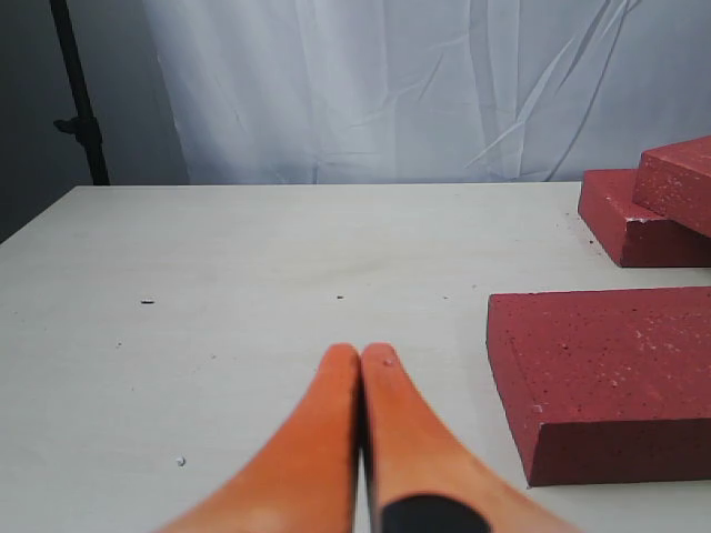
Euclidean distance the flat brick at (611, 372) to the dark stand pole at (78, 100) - 66.7cm
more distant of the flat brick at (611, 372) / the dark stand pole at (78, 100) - The dark stand pole
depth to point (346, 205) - 63.9cm
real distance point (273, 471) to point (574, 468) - 27.9cm
